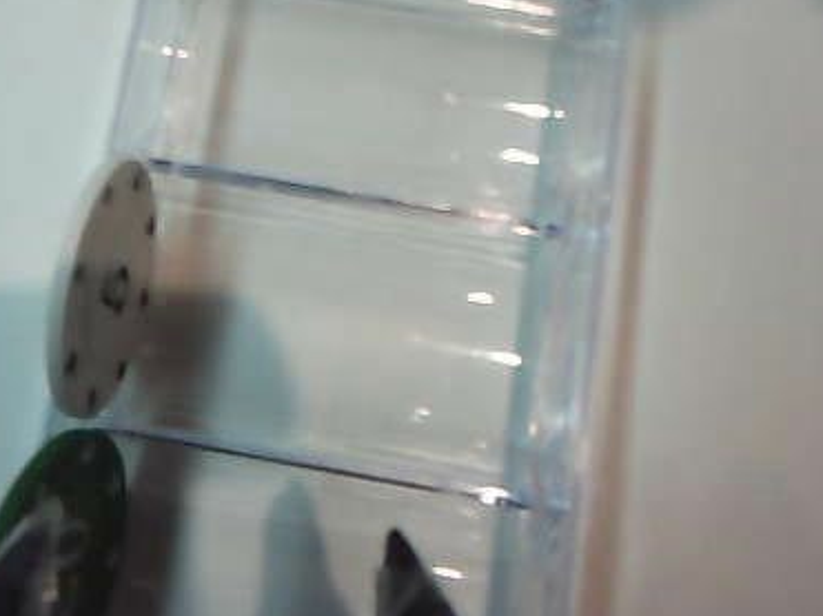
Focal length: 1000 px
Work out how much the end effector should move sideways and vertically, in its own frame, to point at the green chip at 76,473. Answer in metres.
Left: 0.024 metres, then down: 0.027 metres
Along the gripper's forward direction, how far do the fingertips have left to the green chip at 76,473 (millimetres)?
Approx. 38 millimetres
